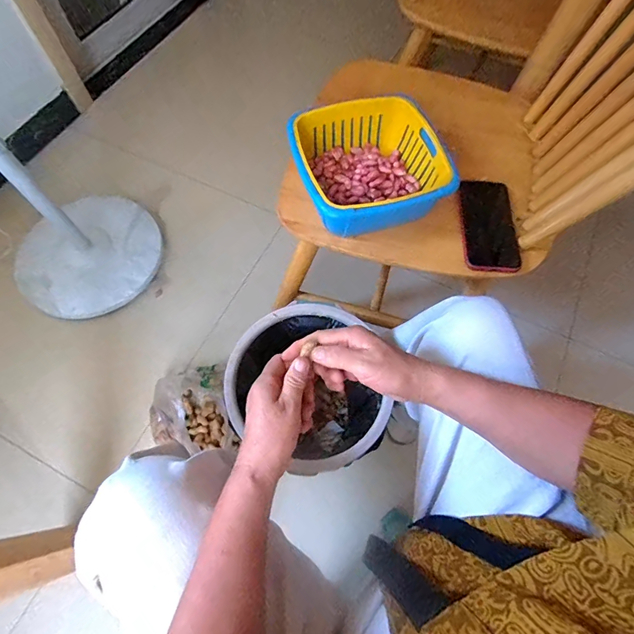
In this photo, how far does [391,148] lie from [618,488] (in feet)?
1.746

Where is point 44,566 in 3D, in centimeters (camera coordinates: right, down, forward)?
(-41.5, 38.1, 57.5)

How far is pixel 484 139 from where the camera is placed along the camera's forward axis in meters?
0.639

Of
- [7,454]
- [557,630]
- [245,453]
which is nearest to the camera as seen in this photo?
[557,630]

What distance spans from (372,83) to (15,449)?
41.10 inches

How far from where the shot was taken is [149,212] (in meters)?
1.039

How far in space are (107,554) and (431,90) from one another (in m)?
0.821

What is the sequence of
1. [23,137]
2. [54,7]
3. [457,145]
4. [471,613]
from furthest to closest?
1. [54,7]
2. [23,137]
3. [457,145]
4. [471,613]

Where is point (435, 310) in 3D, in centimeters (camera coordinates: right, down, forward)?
(16.5, -0.9, 52.7)

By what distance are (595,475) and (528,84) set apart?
760mm

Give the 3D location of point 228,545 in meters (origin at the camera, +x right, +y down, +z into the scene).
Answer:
(-0.070, 0.180, 0.297)

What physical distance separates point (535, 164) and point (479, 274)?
0.245 m

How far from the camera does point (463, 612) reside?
224 millimetres

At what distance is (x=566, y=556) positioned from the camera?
0.783ft

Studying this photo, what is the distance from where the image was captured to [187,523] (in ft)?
1.077

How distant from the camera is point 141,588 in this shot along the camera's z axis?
0.319 meters

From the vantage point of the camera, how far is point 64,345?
92.5cm

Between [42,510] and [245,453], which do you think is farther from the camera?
[42,510]

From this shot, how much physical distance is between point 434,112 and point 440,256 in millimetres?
321

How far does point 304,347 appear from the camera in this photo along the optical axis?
389mm

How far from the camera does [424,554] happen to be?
0.357m

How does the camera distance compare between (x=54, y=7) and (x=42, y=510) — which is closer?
(x=42, y=510)

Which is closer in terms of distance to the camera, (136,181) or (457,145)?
(457,145)
